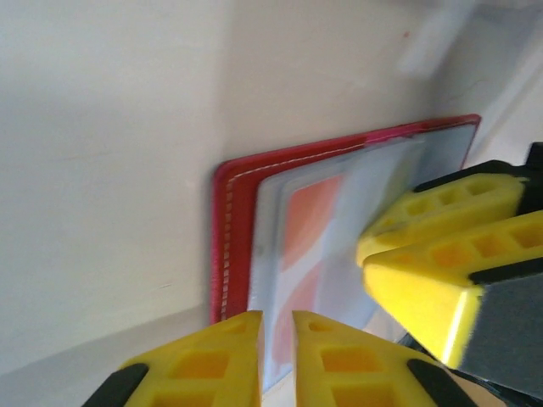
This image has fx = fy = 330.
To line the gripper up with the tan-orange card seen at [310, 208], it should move 10 millimeters to the right and 24 millimeters up.
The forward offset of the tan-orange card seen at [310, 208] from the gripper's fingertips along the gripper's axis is 27 millimeters.
